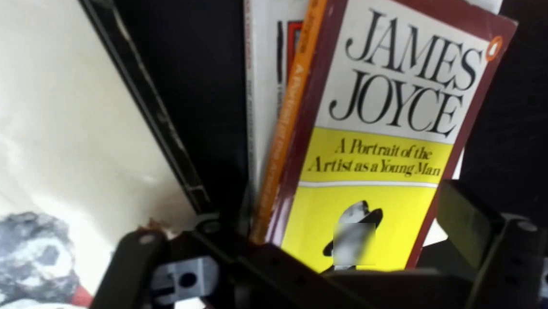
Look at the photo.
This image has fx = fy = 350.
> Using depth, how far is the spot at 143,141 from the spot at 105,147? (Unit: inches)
approximately 0.5 in
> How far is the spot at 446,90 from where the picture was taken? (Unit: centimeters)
approximately 17.0 cm
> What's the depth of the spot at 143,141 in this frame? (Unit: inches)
approximately 5.1 in
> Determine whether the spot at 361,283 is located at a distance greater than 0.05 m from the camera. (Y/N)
Y
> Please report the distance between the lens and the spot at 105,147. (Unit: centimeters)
approximately 12.3 cm
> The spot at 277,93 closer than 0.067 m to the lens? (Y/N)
N
